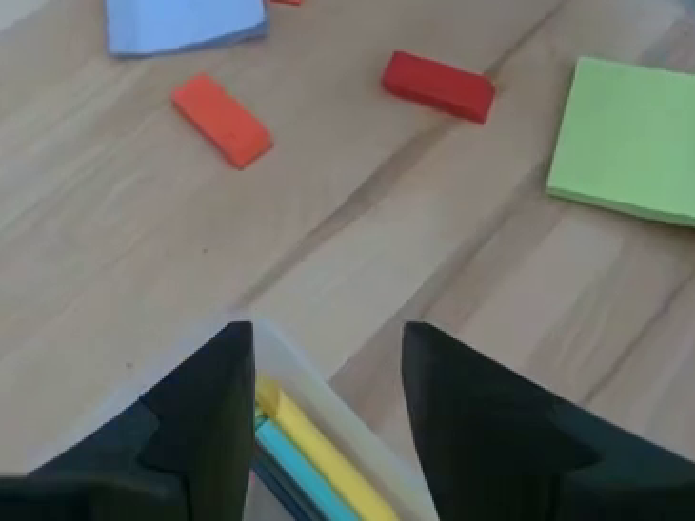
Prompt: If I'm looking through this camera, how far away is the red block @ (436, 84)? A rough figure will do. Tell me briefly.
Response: Roughly 281 mm.

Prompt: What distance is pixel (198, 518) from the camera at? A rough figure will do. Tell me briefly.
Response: 64 mm, roughly.

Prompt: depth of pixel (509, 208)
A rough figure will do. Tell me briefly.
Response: Looks like 265 mm.

